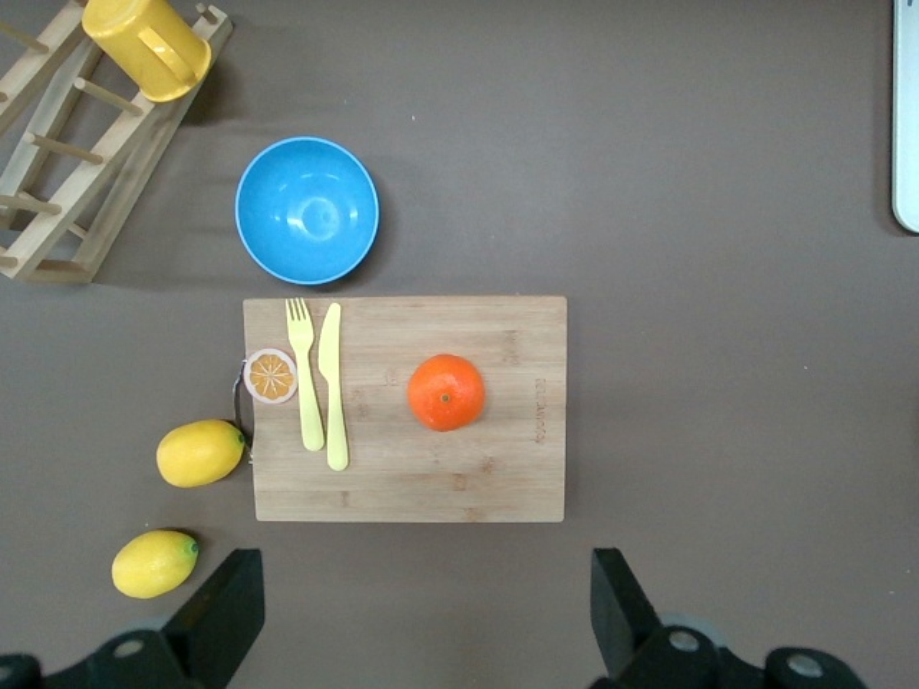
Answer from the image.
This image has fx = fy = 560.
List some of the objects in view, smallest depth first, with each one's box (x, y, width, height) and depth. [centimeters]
- yellow mug: [82, 0, 129, 102]; 44.9 cm
- orange tangerine: [406, 353, 79, 79]; 51.2 cm
- yellow lemon: [157, 419, 89, 69]; 54.5 cm
- blue bowl: [235, 136, 144, 148]; 55.1 cm
- yellow lemon: [112, 530, 86, 69]; 56.1 cm
- yellow fork: [286, 297, 39, 154]; 56.1 cm
- yellow knife: [317, 303, 32, 168]; 56.5 cm
- orange tangerine: [243, 347, 54, 58]; 56.9 cm
- wooden mug rack: [0, 0, 233, 283]; 57.0 cm
- wooden cutting board: [244, 296, 323, 226]; 57.9 cm

